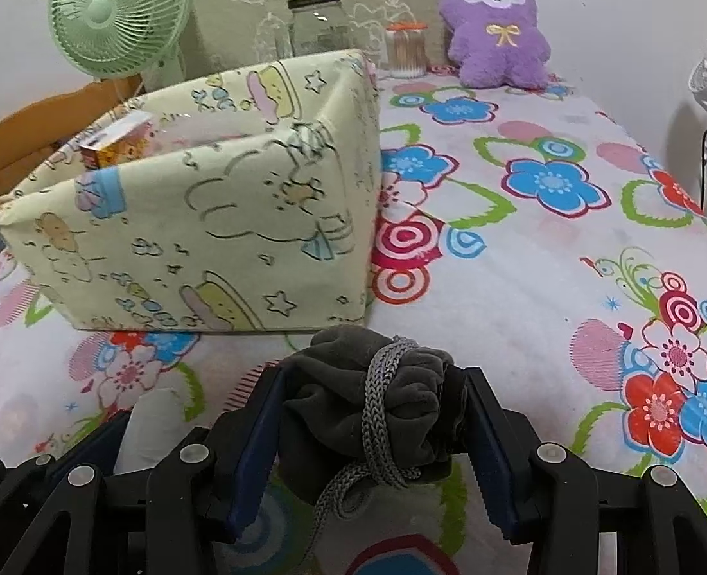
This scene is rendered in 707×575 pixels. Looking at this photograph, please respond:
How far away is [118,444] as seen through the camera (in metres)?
0.12

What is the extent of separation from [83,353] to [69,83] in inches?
28.90

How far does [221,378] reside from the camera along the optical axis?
0.567ft

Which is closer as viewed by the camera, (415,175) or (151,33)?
(415,175)

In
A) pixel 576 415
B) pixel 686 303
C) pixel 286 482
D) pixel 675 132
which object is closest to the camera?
pixel 286 482

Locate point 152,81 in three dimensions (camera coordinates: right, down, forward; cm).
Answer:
(-37.7, -37.6, 59.1)

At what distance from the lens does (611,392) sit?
0.13m

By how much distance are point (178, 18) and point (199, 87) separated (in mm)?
253

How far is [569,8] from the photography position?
0.44 meters

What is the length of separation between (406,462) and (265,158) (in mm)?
98

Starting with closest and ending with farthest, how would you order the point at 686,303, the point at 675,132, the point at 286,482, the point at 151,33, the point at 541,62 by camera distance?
the point at 286,482 → the point at 686,303 → the point at 151,33 → the point at 541,62 → the point at 675,132

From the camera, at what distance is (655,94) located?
497mm

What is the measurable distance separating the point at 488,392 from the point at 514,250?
0.420 ft

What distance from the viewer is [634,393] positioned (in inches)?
5.12

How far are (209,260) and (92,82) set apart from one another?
71.9cm

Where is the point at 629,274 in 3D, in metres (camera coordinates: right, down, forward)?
(0.149, -0.006, 0.177)

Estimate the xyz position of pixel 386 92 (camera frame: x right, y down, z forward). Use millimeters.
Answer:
(39, -241, 447)

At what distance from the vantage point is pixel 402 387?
97mm

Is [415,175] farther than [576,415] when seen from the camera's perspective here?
Yes

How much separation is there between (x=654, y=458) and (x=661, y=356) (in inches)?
2.07

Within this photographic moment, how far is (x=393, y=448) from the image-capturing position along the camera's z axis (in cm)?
9.3

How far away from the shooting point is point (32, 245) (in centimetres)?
15.3

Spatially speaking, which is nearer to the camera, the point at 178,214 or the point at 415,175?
the point at 178,214
